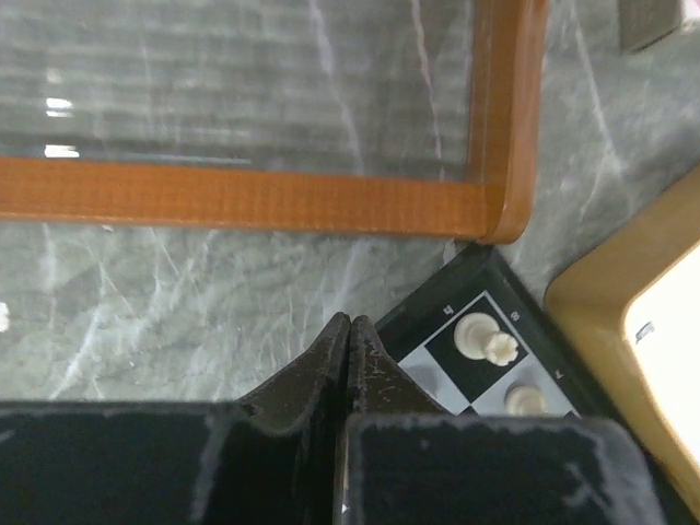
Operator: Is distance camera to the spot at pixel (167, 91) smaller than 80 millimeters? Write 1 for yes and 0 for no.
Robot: 0
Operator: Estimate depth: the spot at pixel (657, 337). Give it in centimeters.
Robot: 20.8 centimeters
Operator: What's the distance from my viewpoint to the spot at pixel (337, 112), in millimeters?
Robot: 189 millimeters
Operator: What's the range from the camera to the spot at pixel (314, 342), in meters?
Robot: 0.115 meters
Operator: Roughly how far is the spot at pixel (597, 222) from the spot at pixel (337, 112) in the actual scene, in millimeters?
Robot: 123 millimeters
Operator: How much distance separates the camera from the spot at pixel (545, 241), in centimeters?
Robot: 20.2 centimeters
